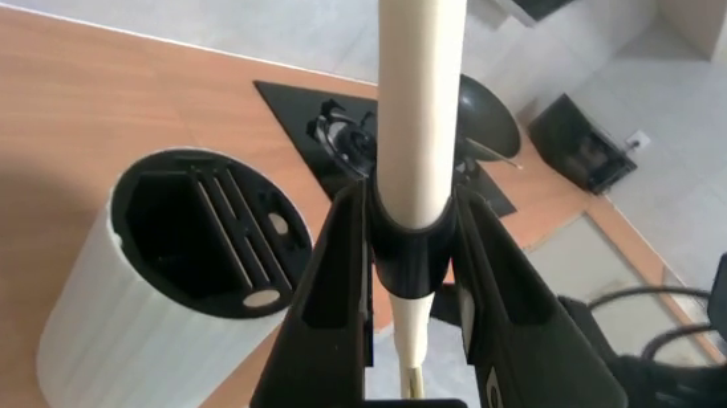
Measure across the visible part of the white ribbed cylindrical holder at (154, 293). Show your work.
Actual size ~ 11.7 cm
Edges: (79, 256), (256, 345)
Size in the image = sqrt((256 - 79)**2 + (345 - 256)**2) = 198 px
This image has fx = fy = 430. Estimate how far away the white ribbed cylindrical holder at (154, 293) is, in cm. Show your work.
Depth = focal length * actual size / size in the image = 430 * 11.7 / 198 = 25.4 cm
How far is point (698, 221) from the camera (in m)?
1.503
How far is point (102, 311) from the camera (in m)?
0.246
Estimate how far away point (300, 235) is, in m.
0.317
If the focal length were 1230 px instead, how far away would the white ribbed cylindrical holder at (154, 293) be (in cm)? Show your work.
Depth = focal length * actual size / size in the image = 1230 * 11.7 / 198 = 72.7 cm
